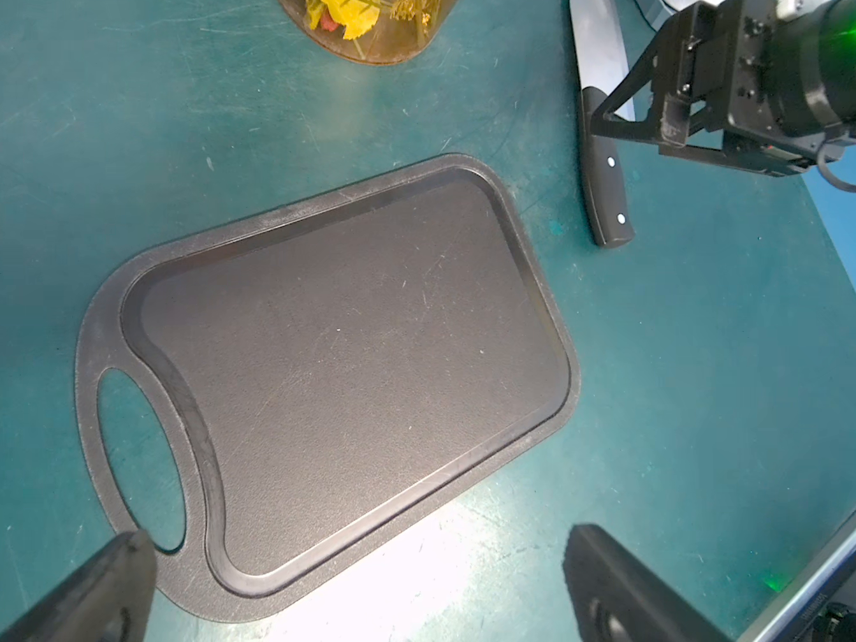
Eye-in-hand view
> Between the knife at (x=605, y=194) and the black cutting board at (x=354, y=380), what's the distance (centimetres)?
24 cm
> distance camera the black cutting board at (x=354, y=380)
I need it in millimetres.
270 mm
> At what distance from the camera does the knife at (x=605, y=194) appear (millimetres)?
337 mm
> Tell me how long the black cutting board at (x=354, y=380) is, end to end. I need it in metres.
0.31 m
